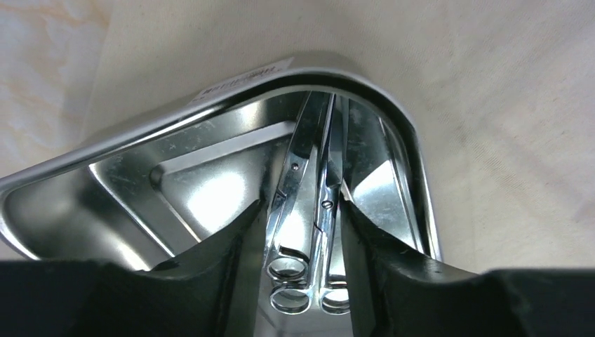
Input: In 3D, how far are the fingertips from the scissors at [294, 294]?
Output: I estimate 7.2 cm.
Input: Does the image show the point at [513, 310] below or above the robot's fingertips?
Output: In the image, the point at [513, 310] is below the robot's fingertips.
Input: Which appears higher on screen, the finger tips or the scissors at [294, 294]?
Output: The finger tips are higher in the picture.
